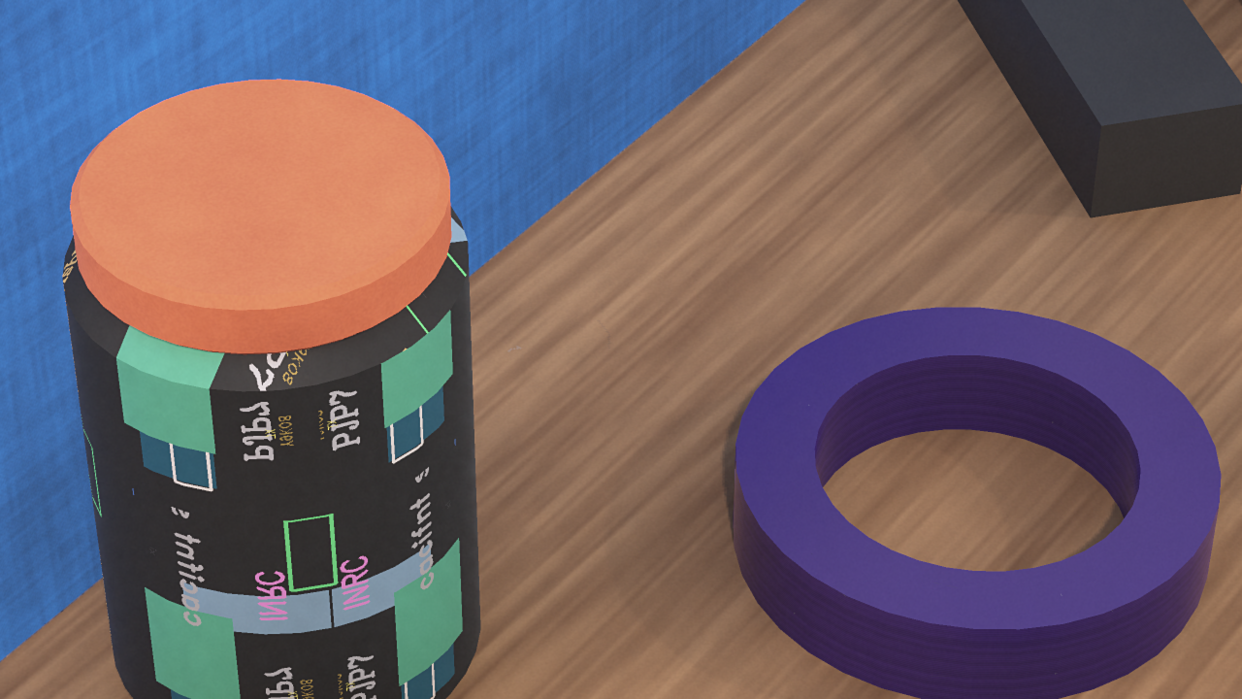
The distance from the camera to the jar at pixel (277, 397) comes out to 64.8 cm.
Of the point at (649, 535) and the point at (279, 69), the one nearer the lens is the point at (649, 535).
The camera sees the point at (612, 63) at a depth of 124.6 cm.
